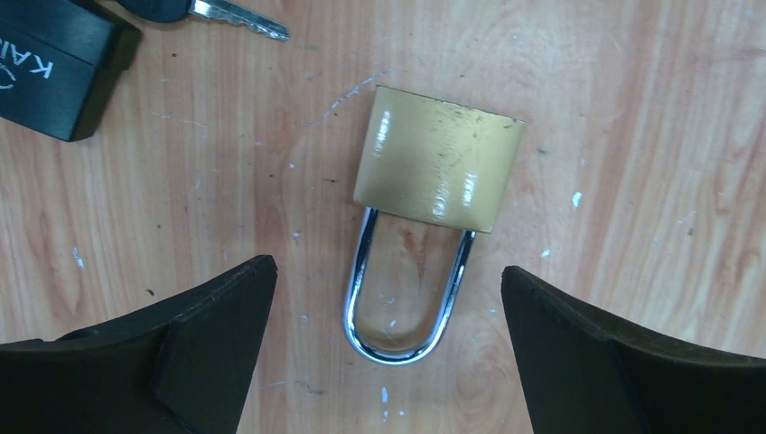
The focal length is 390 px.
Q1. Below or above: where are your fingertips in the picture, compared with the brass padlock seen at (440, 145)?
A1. below

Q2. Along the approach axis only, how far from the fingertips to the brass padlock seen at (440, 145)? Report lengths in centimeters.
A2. 3.2

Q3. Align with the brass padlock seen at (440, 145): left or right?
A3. right

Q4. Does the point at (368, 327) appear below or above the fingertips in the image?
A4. below

